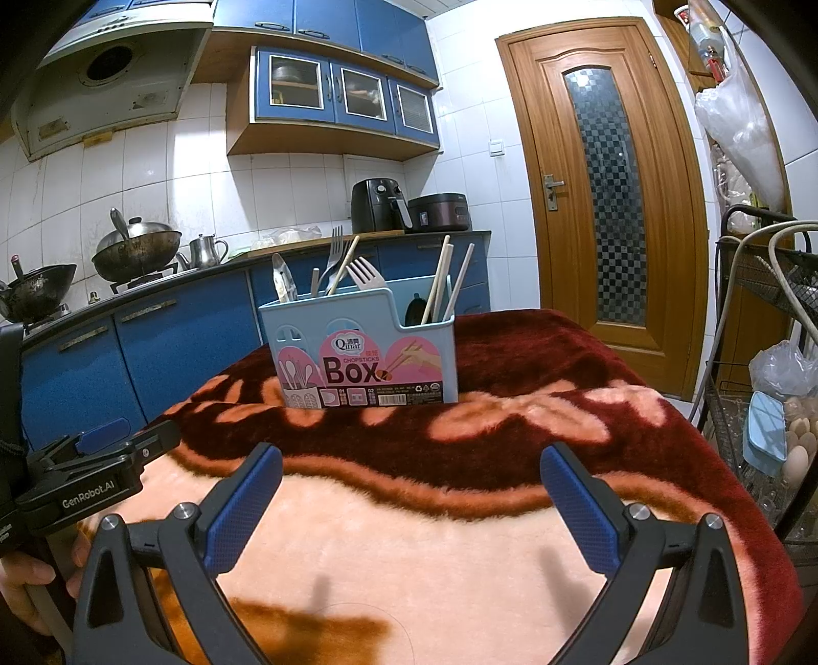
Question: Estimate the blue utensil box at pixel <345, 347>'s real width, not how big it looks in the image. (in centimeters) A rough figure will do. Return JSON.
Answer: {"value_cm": 11}

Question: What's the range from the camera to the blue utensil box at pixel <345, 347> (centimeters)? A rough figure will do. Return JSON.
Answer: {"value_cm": 28}

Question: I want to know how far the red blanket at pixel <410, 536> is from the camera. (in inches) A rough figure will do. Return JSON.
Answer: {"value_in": 6}

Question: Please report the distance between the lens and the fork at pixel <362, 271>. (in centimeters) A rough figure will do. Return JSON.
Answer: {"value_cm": 27}

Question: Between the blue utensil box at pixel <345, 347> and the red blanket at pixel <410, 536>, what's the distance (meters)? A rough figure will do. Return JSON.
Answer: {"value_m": 0.18}

